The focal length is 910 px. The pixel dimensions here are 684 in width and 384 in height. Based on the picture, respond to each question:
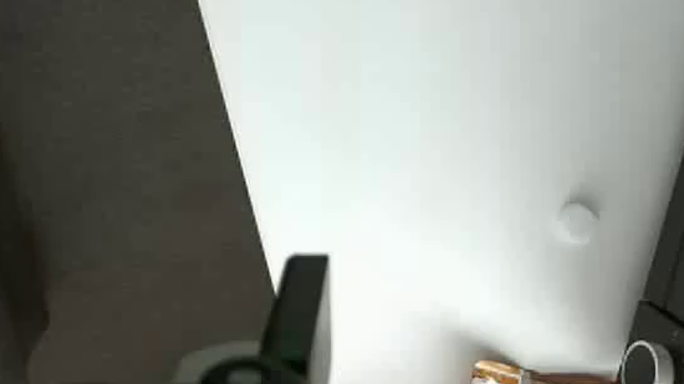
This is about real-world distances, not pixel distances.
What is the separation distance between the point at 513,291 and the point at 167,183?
826mm

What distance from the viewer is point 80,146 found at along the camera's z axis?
53.08 inches

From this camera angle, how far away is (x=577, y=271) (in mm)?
654

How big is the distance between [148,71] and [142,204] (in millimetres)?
199

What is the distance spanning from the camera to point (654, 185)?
2.106ft

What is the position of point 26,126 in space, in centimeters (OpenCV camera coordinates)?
(-44.5, -9.4, 133.0)

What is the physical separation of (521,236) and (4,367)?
0.672m

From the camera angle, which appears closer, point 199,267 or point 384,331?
point 384,331

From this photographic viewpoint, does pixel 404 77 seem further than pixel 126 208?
No

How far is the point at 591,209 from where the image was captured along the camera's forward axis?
0.642 metres

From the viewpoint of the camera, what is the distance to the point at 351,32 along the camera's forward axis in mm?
598

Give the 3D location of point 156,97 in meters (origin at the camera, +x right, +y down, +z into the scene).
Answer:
(-0.268, -0.138, 1.345)

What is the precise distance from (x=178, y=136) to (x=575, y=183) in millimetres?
835

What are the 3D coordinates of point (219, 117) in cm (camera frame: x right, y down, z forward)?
(-17.9, -11.1, 136.5)

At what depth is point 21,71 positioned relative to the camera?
51.56 inches

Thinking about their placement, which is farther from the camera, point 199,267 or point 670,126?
point 199,267

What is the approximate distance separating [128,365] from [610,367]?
95.0 cm

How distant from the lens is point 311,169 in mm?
618

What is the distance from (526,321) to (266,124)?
237 millimetres

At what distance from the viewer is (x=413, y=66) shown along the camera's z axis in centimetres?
60.7

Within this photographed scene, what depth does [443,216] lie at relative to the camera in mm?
635
